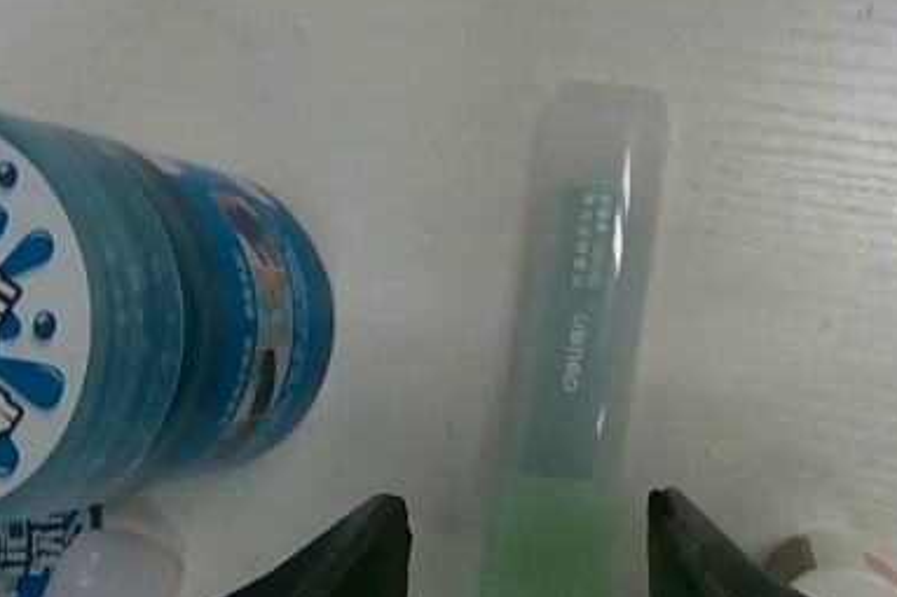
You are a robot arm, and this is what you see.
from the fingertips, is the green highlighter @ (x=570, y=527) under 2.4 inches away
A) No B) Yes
B) Yes
